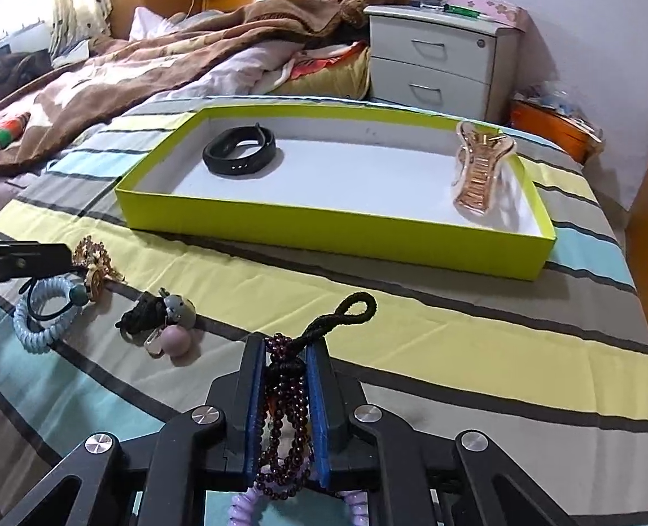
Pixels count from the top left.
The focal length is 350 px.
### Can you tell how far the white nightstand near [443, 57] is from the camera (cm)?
about 80.0 cm

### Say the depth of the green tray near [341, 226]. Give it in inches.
about 7.2 in

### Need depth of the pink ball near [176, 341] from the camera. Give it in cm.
about 14.8 cm

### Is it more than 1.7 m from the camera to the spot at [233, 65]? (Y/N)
N

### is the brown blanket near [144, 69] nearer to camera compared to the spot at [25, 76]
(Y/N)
Y

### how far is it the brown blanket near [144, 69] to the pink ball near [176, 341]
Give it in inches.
about 43.0 in

